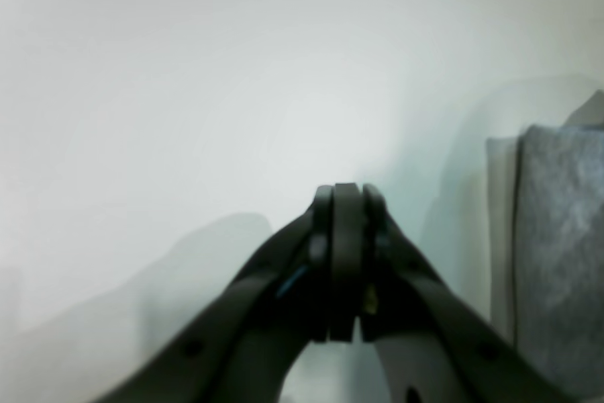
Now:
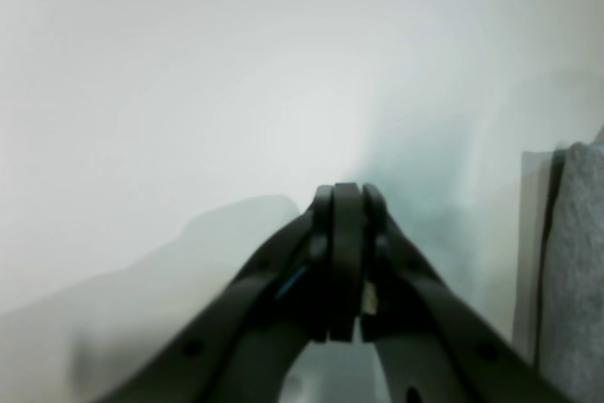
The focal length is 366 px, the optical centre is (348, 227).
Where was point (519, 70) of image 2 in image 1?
[460, 75]
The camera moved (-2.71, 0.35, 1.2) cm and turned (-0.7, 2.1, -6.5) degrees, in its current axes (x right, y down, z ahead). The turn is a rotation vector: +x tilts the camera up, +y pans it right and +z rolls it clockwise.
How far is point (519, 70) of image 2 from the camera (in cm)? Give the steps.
Same point in image 1: (460, 75)
Lens distortion: small
Without the rotation = (460, 75) rotated by (0.7, -2.1, 6.5) degrees = (463, 84)
Parallax in x = 463 - 519 = -56 px
Pixels from centre = 463 - 348 = 115 px
Depth = (focal length * move right - pixels from centre * move ahead) / parallax = (366 * (-2.71) - 115 * 1.2) / (-56) = (-991.86 - 138) / (-56) = -1129.86 / (-56) = 20.2 cm
